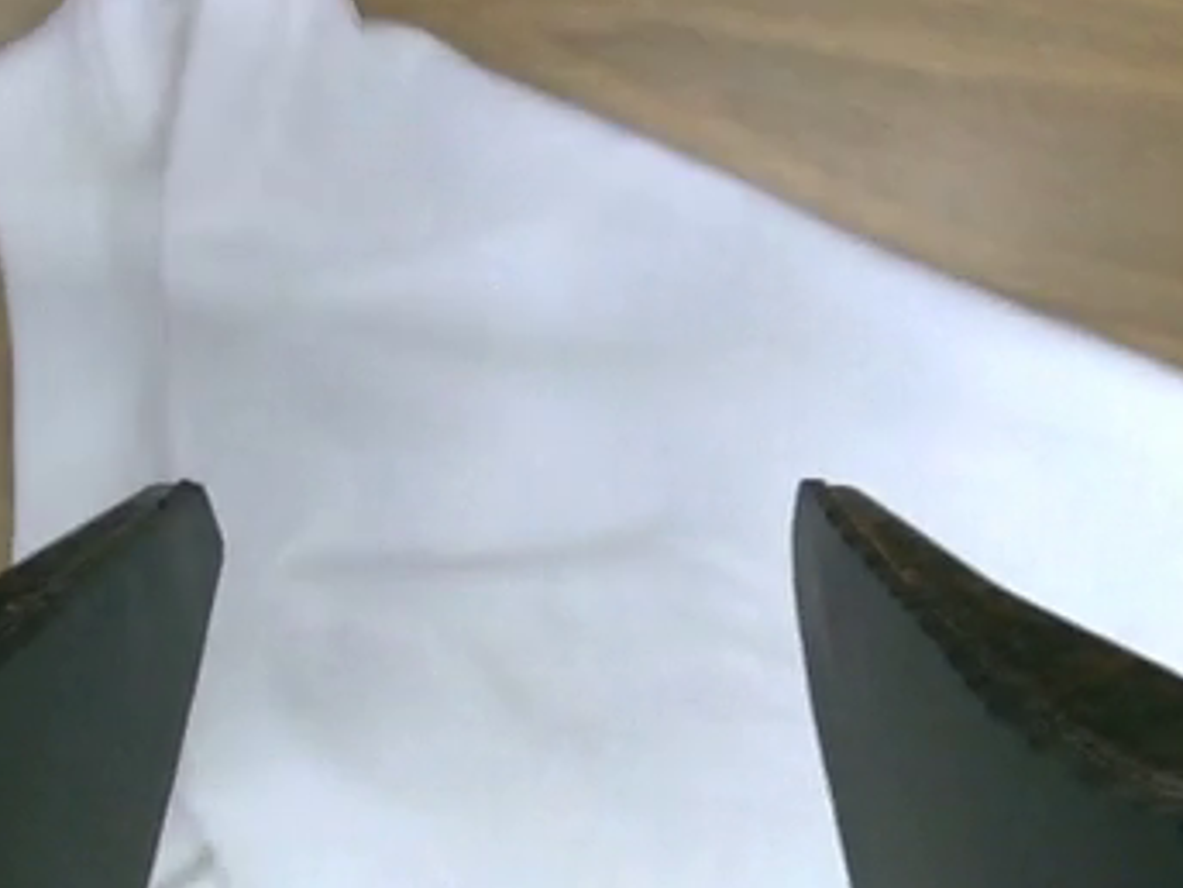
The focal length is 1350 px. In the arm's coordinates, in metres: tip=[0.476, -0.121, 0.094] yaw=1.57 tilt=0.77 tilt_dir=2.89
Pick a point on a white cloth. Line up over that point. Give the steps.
White cloth: at (500, 376)
Going straight down, the gripper lands at: (408, 395)
Offset right in the image ≈ 0.015 m
Offset up in the image ≈ 0.002 m
Image right, in the arm's axes = (cos(yaw), sin(yaw)) = (cos(1.57), sin(1.57)) = (0.001, 1.000)
Image up, in the arm's axes = (-sin(yaw), cos(yaw)) = (-1.000, 0.001)
Move = offset right · image right + offset up · image up = 0.015 · (0.001, 1.000) + 0.002 · (-1.000, 0.001) = (-0.002, 0.015) m
Goal = tip + move = (0.476, -0.121) + (-0.002, 0.015) = (0.474, -0.106) m
Distance to move = √((-0.002)² + 0.015²) = 0.015 m
Lined up before moving (within 0.02 m)? 0.015 < 0.02, so yes
